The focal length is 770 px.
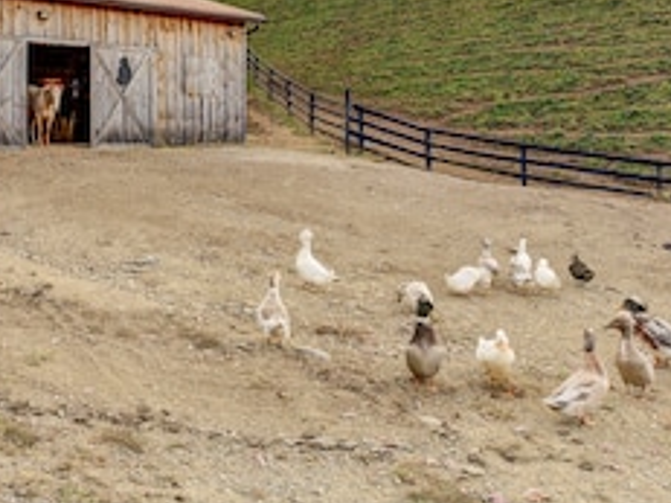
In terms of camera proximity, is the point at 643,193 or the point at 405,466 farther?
the point at 643,193

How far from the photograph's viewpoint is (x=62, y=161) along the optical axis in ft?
46.5

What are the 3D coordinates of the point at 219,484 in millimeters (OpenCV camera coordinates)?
(-584, 1090, 3887)

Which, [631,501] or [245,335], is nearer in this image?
[631,501]

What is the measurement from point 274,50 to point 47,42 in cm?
2025

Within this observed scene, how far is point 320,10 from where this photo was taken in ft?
130

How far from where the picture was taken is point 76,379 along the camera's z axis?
4.82m

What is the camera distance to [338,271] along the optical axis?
858 cm

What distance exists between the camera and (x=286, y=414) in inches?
191

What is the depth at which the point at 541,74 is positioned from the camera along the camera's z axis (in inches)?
1018

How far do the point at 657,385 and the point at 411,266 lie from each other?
3.39m

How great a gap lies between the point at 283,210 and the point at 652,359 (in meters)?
5.80

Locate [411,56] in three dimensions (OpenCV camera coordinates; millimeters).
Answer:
(2887, -7808, 30496)

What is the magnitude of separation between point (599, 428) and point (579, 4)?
1132 inches

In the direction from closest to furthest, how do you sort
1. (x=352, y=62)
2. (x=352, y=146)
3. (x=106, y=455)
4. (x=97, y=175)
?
(x=106, y=455)
(x=97, y=175)
(x=352, y=146)
(x=352, y=62)

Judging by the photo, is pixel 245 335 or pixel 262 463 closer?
pixel 262 463

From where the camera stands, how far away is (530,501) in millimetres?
4166

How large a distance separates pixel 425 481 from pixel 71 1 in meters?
15.8

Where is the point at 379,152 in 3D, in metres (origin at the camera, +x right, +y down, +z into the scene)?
(1.11, -2.83, 21.66)

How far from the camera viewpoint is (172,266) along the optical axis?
313 inches

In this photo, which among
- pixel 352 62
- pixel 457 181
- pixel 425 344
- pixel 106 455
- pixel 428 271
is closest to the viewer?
pixel 106 455

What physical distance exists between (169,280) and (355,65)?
2532cm

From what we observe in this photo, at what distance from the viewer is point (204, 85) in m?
20.0
